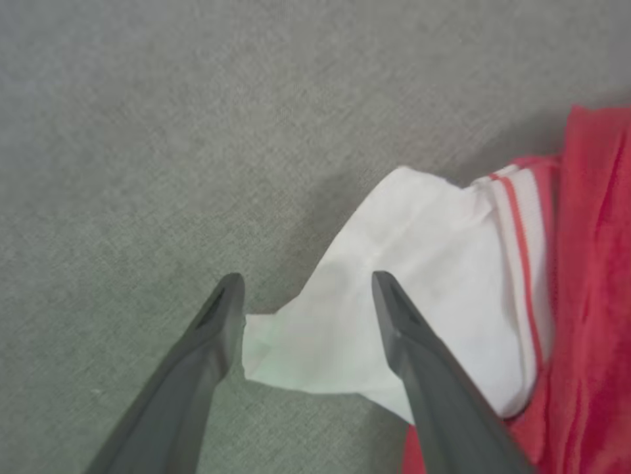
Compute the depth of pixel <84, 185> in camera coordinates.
5.2 in
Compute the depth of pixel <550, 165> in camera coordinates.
4.7 in
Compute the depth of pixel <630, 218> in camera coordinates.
4.3 in
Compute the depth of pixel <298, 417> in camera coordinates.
5.3 in
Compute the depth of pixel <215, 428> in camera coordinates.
5.1 in
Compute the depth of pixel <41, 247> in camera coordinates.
5.1 in
